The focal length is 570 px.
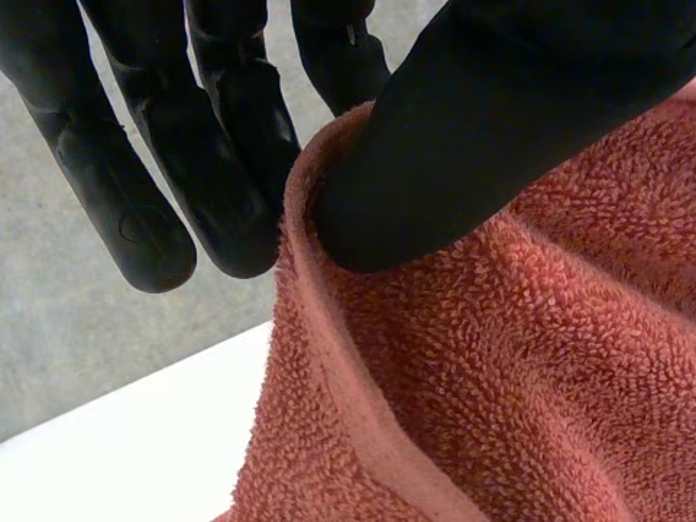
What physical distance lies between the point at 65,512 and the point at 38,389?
10.16 inches

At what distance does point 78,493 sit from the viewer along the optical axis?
0.413m

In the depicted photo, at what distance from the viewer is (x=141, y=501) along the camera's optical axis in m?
0.371

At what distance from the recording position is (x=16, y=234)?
58.1cm

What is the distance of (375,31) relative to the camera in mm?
646

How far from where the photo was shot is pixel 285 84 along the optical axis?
62.9 centimetres

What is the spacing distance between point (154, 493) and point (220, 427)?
2.97 inches

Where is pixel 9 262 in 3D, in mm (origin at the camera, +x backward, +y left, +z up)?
(-583, 364, -1)

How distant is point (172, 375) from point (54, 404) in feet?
0.485

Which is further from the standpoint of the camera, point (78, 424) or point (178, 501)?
point (78, 424)

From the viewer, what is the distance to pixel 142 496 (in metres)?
0.374

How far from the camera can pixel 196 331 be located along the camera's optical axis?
0.640 meters

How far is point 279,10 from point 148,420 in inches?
17.50

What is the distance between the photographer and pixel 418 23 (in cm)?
65.7

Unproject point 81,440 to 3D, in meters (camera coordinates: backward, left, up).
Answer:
(-0.516, 0.254, -0.171)

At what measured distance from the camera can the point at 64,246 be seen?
594 millimetres

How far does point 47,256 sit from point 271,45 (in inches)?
13.14

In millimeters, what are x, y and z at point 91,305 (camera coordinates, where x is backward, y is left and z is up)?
(-609, 284, -50)

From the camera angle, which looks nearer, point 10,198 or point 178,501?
point 178,501

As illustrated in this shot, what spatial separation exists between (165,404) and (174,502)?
182mm

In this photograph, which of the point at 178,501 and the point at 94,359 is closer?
the point at 178,501
